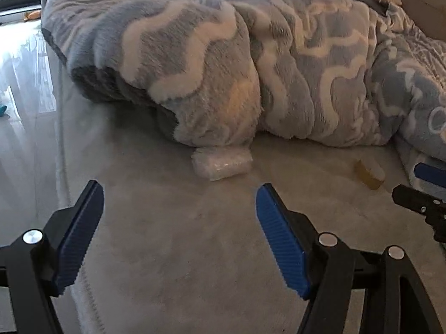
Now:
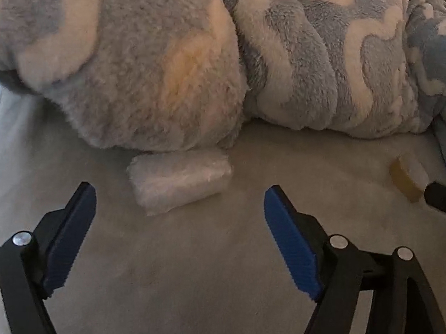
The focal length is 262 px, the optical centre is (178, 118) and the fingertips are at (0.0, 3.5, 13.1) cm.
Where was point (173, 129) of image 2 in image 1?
[226, 129]
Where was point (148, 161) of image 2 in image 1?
[207, 150]
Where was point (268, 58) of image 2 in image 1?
[274, 92]
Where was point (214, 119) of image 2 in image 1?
[244, 126]
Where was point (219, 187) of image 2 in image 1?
[246, 168]
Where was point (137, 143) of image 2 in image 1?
[205, 137]
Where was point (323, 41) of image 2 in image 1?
[306, 82]
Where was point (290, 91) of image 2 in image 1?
[286, 112]
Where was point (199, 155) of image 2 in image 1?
[233, 149]
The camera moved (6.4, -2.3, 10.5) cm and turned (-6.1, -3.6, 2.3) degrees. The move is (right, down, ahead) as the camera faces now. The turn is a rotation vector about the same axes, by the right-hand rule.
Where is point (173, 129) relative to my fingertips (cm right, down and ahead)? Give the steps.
Match in image 1: (226, 129)
Lens distortion: small
With the camera's turn undone = (226, 129) rotated by (6.1, 3.6, -2.3) degrees = (243, 99)
Parallax in x = 243 - 173 = 70 px
Pixels from centre = 243 - 178 = 65 px
Depth = (focal length * move right - pixels from centre * move ahead) / parallax = (262 * 6.4 - 65 * 10.5) / 70 = (1676.8 - 682.5) / 70 = 994.3 / 70 = 14.2 cm
Right of the camera = (x - centre x) * depth / focal length = (173 - 178) * 14.2 / 262 = -0.3 cm
Down from the camera = (y - centre y) * depth / focal length = (129 - 118) * 14.2 / 262 = 0.6 cm
From the fingertips = (right, down, depth) - fingertips = (-0.3, 0.6, 14.2) - (0.0, 3.5, 13.1) = (-0.3, -2.9, 1.1) cm
Would closing now pinch that exact spot? no
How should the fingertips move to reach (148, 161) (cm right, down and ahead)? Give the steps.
Match in image 1: (207, 150)
Lens distortion: small
With the camera's turn undone = (207, 150) rotated by (6.1, 3.6, -2.3) degrees = (224, 121)
Parallax in x = 224 - 148 = 76 px
Pixels from centre = 224 - 178 = 46 px
Depth = (focal length * move right - pixels from centre * move ahead) / parallax = (262 * 6.4 - 46 * 10.5) / 76 = (1676.8 - 483) / 76 = 1193.8 / 76 = 15.7 cm
Right of the camera = (x - centre x) * depth / focal length = (148 - 178) * 15.7 / 262 = -1.8 cm
Down from the camera = (y - centre y) * depth / focal length = (161 - 118) * 15.7 / 262 = 2.6 cm
From the fingertips = (right, down, depth) - fingertips = (-1.8, 2.6, 15.7) - (0.0, 3.5, 13.1) = (-1.8, -0.9, 2.6) cm
Would closing now pinch that exact spot? no
